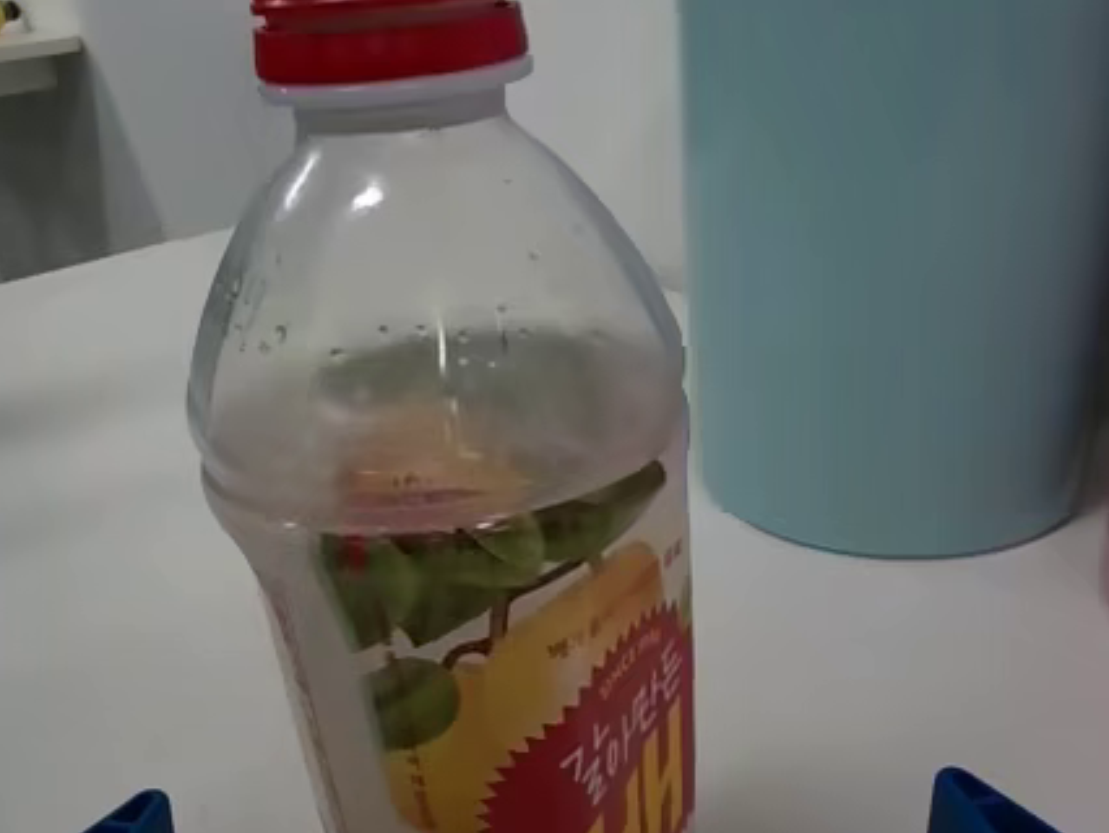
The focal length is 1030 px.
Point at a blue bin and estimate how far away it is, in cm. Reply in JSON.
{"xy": [920, 92], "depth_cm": 27.7}
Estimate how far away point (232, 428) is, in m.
0.12
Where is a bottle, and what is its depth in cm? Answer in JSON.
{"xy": [451, 441], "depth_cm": 11.8}
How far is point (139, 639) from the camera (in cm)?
35.3
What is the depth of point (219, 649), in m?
0.34
